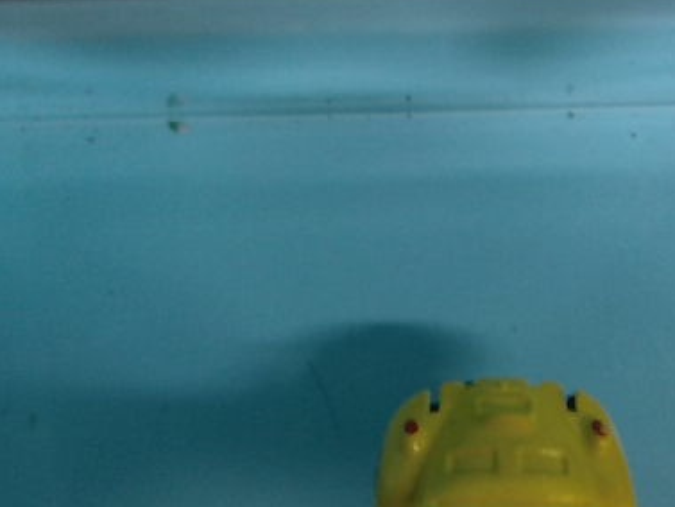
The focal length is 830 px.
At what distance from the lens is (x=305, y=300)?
190 mm

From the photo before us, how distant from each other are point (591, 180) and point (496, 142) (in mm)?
23

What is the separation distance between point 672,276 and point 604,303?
0.016 m

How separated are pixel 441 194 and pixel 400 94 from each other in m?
0.024

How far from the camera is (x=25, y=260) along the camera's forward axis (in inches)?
7.74

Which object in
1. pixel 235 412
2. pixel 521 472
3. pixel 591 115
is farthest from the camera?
pixel 235 412

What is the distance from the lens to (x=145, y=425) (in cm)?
19.9

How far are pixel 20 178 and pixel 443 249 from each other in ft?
0.314

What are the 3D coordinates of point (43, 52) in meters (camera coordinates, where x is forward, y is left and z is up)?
(0.130, 0.044, 0.031)

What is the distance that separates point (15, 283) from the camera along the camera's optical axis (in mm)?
198

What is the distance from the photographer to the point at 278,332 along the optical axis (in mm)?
192

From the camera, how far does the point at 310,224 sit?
0.614 feet

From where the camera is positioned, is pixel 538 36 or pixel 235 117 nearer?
pixel 538 36

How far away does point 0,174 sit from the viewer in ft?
0.636

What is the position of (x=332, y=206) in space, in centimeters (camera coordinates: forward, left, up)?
(18.6, 0.1, 1.0)

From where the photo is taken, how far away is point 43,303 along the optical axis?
0.649 feet

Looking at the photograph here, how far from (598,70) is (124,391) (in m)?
0.128

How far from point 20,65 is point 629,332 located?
13.4 centimetres

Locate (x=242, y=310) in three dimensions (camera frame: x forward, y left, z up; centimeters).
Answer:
(19.2, 2.1, -1.3)

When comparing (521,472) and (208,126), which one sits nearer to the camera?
(521,472)

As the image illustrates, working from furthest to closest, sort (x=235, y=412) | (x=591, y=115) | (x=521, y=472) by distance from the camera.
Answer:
(x=235, y=412)
(x=591, y=115)
(x=521, y=472)

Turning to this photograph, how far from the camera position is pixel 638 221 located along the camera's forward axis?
0.178 meters

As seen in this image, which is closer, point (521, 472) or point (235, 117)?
point (521, 472)
